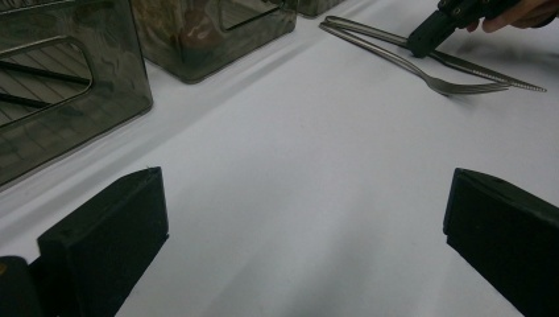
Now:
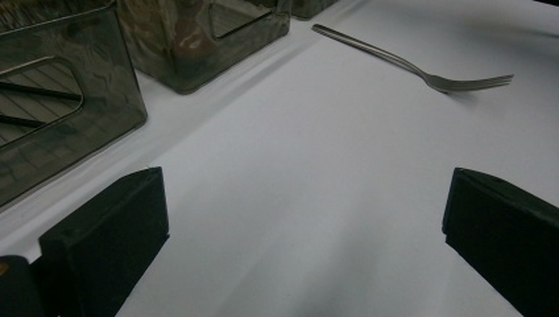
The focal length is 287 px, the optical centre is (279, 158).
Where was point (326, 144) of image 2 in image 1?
[328, 139]
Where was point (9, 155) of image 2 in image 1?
[17, 132]
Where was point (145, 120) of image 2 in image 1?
[151, 107]
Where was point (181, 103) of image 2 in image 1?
[186, 92]
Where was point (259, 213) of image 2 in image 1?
[260, 202]
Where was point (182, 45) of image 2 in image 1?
[190, 35]
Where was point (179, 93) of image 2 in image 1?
[185, 82]
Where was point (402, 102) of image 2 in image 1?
[404, 102]
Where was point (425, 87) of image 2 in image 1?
[427, 89]
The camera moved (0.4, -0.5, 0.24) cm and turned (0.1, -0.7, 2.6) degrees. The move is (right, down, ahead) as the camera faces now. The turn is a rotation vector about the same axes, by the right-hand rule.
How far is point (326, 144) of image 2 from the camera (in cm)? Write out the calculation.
Match in image 1: (328, 139)
Lens distortion: small
Corrected for the turn = (328, 139) rotated by (-0.1, 0.7, -2.6) degrees = (331, 137)
Disparity in y = 137 − 144 = -7 px, too small to triangulate
Estimated depth ≈ 19.8 cm
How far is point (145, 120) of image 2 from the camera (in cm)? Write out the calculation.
Match in image 1: (151, 107)
Lens distortion: small
Corrected for the turn = (151, 107) rotated by (-0.1, 0.7, -2.6) degrees = (153, 114)
Disparity in x = 153 − 145 = 8 px, too small to triangulate
Estimated depth ≈ 19.9 cm
